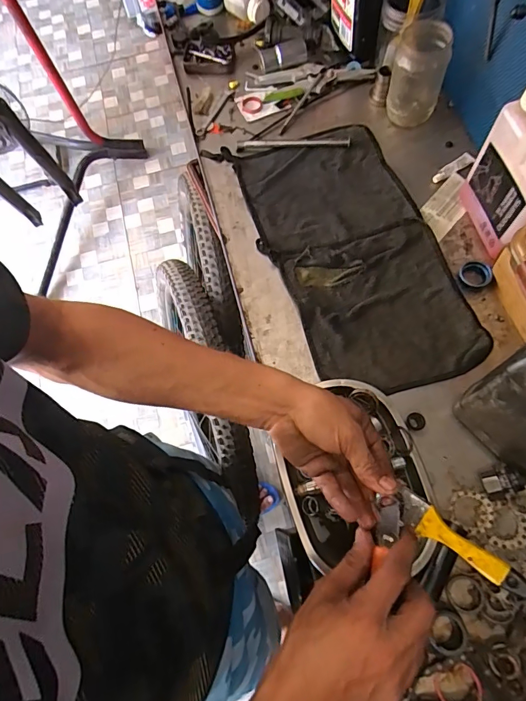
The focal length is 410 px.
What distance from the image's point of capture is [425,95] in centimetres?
59.7

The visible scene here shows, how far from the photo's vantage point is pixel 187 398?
1.251 feet

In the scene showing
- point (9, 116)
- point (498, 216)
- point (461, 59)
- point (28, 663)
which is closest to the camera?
point (28, 663)

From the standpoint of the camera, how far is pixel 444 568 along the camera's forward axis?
0.424m

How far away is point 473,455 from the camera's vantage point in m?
0.481

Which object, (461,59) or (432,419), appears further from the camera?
(461,59)

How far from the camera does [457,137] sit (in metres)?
0.625

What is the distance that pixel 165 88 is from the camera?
1865mm

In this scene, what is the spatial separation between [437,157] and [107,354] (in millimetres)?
561

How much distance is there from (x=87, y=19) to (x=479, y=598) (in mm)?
2676

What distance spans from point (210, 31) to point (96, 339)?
0.668 metres

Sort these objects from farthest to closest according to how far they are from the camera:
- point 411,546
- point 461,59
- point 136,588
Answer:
point 461,59 → point 411,546 → point 136,588

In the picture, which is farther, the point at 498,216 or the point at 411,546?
the point at 498,216

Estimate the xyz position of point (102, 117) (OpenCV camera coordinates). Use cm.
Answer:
(-71.7, -104.3, 181.4)

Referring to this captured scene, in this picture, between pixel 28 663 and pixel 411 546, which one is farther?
pixel 411 546

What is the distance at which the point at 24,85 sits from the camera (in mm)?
1888

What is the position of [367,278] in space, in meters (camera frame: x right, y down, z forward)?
(0.146, -0.100, 0.564)

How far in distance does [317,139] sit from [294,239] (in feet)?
0.604

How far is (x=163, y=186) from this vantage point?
167.9 cm

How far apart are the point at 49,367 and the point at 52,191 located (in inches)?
65.31

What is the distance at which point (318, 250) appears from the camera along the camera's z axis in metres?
0.576

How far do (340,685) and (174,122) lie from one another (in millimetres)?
2035

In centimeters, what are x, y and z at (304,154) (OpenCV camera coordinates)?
(6.6, -30.9, 64.1)
